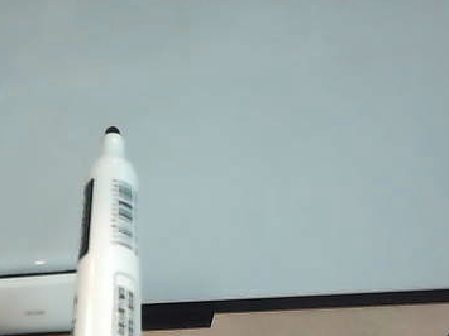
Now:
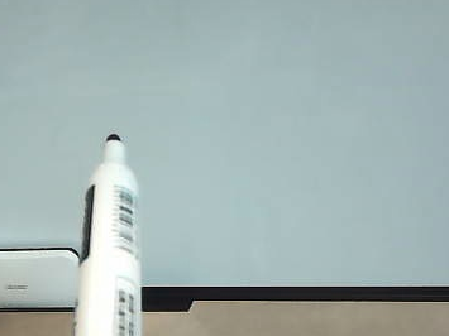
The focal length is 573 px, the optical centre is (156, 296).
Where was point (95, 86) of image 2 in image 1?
[100, 109]
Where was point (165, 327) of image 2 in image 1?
hidden
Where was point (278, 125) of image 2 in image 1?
[294, 137]
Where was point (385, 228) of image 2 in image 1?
[410, 232]
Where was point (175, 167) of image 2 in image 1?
[188, 184]
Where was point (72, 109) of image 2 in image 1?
[78, 133]
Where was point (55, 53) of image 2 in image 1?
[56, 78]
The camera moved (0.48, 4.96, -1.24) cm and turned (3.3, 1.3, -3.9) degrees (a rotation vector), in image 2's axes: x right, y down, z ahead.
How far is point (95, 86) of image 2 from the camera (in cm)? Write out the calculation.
Same point in image 1: (100, 109)
Lens distortion: small
Without the rotation = (100, 109) rotated by (-3.3, -1.3, 3.9) degrees = (99, 141)
Shift in y = 141 - 86 = 55 px
Pixels from centre = 141 - 296 = -155 px
Depth = (focal length * move down - pixels from centre * move ahead) / shift = (573 * 4.96 - (-155) * (-1.24)) / 55 = (2842.08 - 192.2) / 55 = 2649.88 / 55 = 48.2 cm
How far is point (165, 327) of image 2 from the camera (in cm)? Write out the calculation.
Same point in image 1: hidden, so can't triangulate
Depth by eye ~ 178.2 cm
